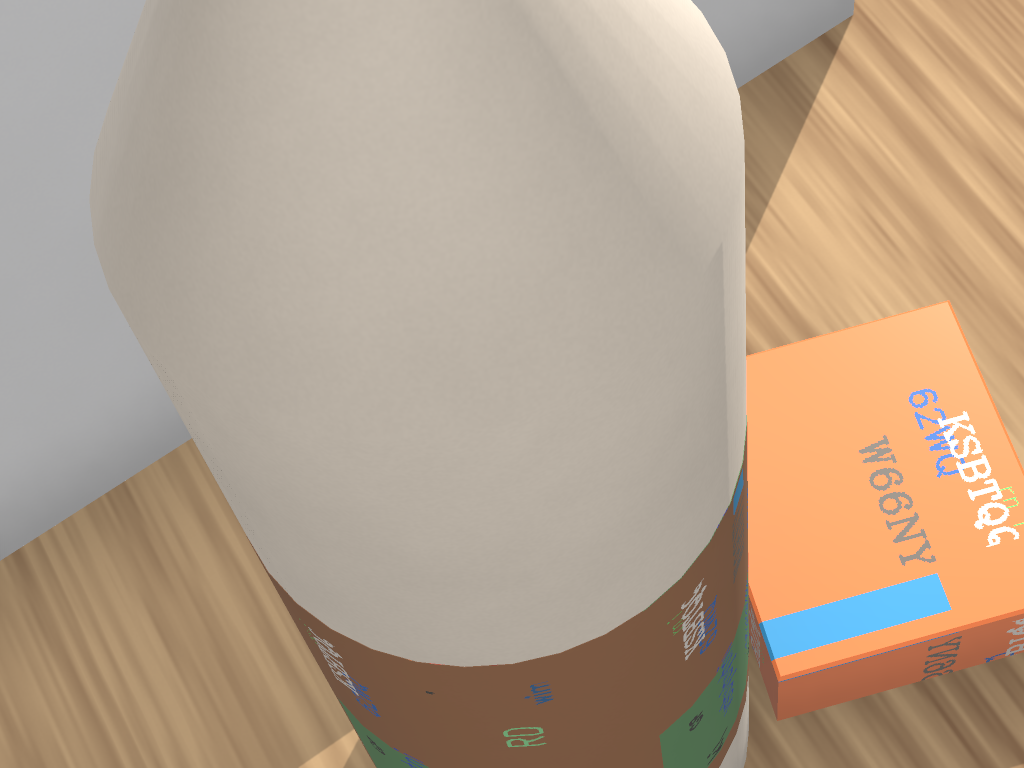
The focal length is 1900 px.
The distance separating point (454, 640) and the box seen at (879, 512) is roughly 0.179 metres.
In camera coordinates, the box seen at (879, 512) has a depth of 0.441 metres.
Measured from the camera, point (249, 201) is 0.218 metres away.
From the viewpoint of this photo, point (47, 456) is 0.472 metres away.
Point (459, 711) lies at a distance from point (955, 333) of about 0.197 metres.
From the camera's viewpoint, the farther of point (459, 711) and point (955, 333) is point (955, 333).
Looking through the camera, point (709, 650) is about 0.342 metres away.
